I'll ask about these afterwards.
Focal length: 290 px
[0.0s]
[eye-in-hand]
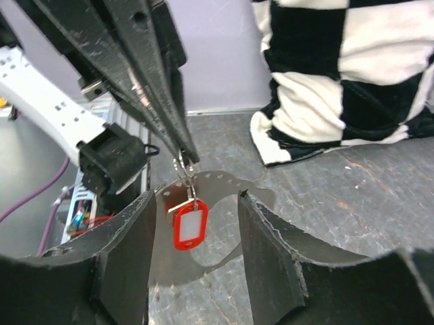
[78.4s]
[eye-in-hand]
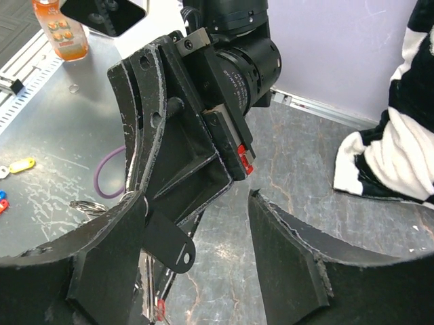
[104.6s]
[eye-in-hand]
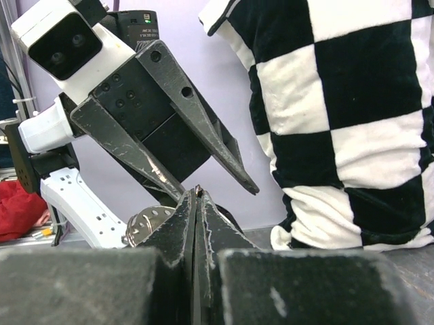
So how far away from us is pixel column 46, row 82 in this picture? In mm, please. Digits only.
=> 624
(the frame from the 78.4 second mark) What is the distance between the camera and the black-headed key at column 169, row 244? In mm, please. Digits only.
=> 168
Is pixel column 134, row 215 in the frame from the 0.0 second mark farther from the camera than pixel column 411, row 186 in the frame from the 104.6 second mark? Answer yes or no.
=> no
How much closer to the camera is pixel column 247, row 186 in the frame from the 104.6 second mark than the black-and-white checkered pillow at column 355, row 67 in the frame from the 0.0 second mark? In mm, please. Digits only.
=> 302
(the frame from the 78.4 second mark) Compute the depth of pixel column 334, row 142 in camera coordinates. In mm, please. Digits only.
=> 648
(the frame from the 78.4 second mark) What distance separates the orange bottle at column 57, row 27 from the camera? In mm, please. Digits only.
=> 611
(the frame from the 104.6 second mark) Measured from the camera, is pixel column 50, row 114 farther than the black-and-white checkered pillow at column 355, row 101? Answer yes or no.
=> no
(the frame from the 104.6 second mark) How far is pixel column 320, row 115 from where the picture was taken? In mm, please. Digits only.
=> 512
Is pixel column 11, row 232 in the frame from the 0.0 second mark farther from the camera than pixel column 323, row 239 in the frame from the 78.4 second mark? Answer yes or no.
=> yes
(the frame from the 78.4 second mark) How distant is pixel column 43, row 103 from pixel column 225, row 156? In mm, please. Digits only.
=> 618
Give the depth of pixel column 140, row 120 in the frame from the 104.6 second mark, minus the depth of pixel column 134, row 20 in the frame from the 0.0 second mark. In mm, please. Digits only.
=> 70
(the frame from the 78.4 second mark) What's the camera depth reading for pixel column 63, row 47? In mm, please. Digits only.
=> 659
